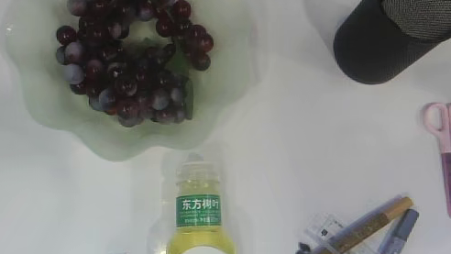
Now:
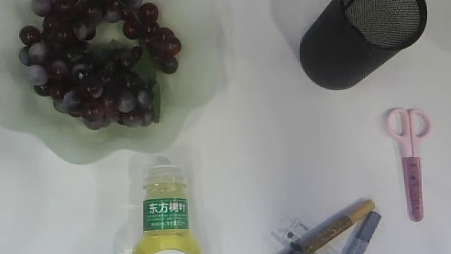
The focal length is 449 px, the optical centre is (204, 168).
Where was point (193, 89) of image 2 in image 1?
[226, 85]
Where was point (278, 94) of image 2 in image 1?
[311, 90]
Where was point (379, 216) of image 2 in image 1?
[417, 214]
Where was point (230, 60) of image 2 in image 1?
[262, 55]
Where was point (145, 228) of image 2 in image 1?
[178, 225]
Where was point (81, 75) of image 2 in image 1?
[115, 73]
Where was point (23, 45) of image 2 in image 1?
[59, 45]
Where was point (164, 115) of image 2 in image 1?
[197, 112]
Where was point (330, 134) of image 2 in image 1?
[365, 130]
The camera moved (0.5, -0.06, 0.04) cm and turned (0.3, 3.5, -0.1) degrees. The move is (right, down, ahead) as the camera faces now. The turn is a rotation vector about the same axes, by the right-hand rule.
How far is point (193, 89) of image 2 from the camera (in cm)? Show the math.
Same point in image 1: (226, 85)
Lens distortion: small
Corrected for the turn = (226, 85) rotated by (-0.3, -3.5, 0.1) degrees = (199, 88)
Parallax in x = 199 - 193 = 6 px, too small to triangulate
Estimated depth ~ 43.8 cm
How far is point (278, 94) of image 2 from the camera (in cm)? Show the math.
Same point in image 1: (311, 90)
Lens distortion: small
Corrected for the turn = (311, 90) rotated by (-0.3, -3.5, 0.1) degrees = (282, 94)
Parallax in x = 282 - 278 = 4 px, too small to triangulate
Estimated depth ~ 48.1 cm
